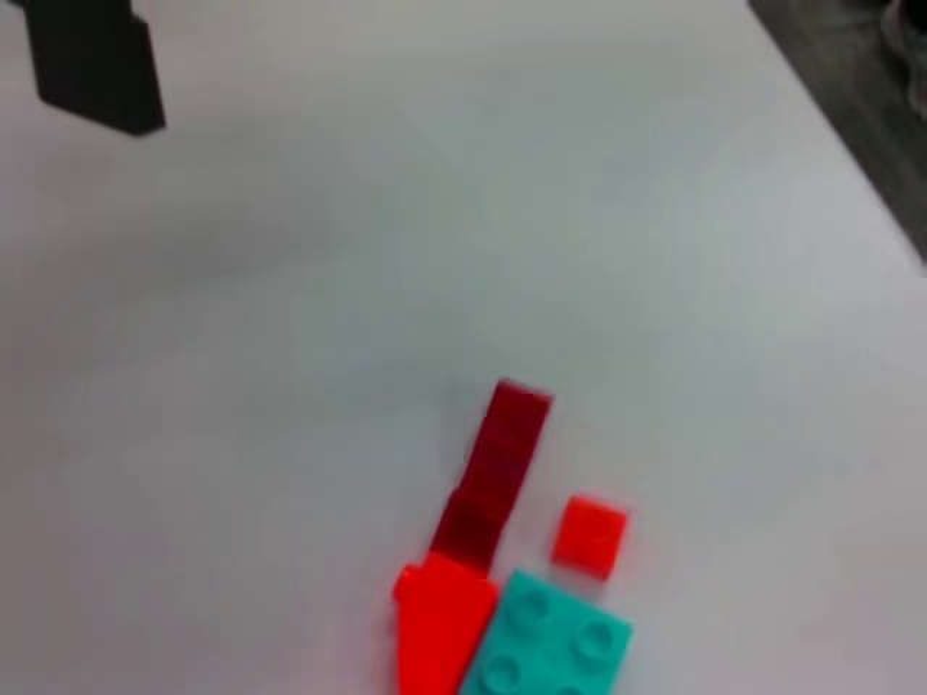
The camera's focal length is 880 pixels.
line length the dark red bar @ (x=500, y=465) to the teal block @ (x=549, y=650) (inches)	1.8
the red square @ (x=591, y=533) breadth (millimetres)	16
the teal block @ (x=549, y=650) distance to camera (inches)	7.9
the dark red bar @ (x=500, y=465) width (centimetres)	1.5
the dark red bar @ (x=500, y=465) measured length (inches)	1.9
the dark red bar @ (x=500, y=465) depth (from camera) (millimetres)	224
